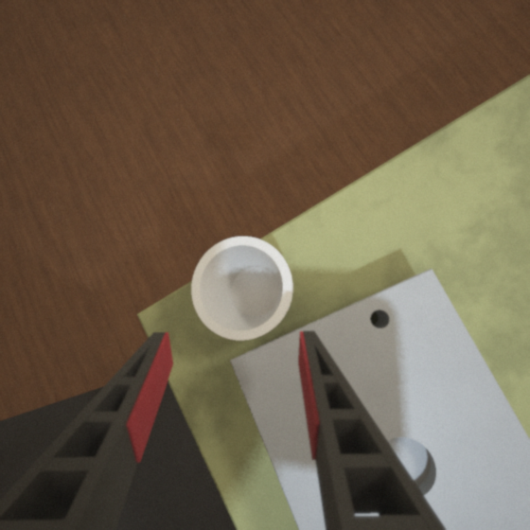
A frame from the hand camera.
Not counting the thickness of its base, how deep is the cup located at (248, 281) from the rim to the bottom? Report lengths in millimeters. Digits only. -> 33
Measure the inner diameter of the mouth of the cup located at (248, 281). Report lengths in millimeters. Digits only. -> 42
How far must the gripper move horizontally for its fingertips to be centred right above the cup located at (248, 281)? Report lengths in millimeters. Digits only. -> 26
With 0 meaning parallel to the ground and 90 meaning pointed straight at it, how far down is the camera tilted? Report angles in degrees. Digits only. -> 77
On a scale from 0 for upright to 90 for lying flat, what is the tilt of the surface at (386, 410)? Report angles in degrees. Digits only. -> 90
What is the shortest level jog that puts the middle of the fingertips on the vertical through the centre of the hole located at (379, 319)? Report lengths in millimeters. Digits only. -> 58
